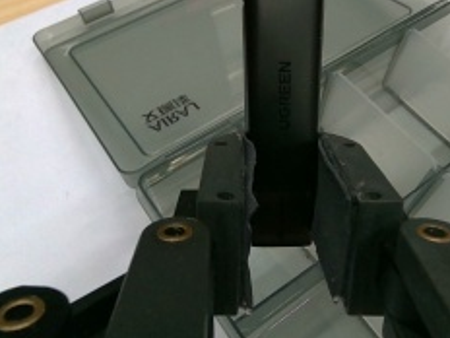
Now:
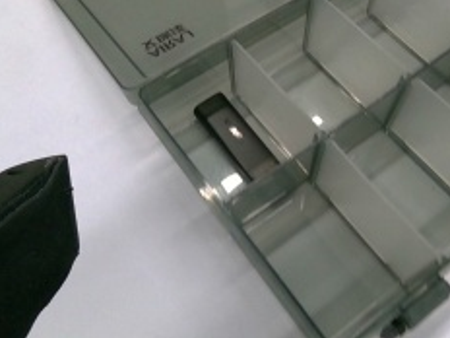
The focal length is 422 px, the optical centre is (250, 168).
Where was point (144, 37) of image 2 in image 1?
[145, 108]
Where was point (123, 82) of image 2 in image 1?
[121, 165]
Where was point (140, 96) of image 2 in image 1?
[140, 183]
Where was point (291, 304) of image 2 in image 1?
out of view
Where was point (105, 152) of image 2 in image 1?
[97, 236]
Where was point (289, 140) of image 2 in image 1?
hidden
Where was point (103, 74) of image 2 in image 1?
[98, 145]
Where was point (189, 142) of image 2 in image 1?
hidden
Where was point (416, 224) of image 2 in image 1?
hidden
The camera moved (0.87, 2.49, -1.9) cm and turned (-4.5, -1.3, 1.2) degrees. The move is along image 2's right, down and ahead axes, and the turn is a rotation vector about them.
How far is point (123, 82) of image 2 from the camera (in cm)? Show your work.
Same point in image 1: (121, 165)
Lens distortion: small
With the camera's turn undone = (121, 165) rotated by (4.5, 1.3, -1.2) degrees = (131, 134)
Shift in y = 134 - 82 = 52 px
Pixels from centre = 134 - 168 = -34 px
Depth = (focal length * move down - pixels from centre * move ahead) / shift = (422 * 2.49 - (-34) * (-1.9)) / 52 = (1050.78 - 64.6) / 52 = 986.18 / 52 = 19.0 cm
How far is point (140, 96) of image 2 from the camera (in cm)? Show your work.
Same point in image 1: (140, 183)
Lens distortion: small
With the camera's turn undone = (140, 183) rotated by (4.5, 1.3, -1.2) degrees = (150, 152)
Shift in y = 152 - 96 = 56 px
Pixels from centre = 152 - 168 = -16 px
Depth = (focal length * move down - pixels from centre * move ahead) / shift = (422 * 2.49 - (-16) * (-1.9)) / 56 = (1050.78 - 30.4) / 56 = 1020.38 / 56 = 18.2 cm
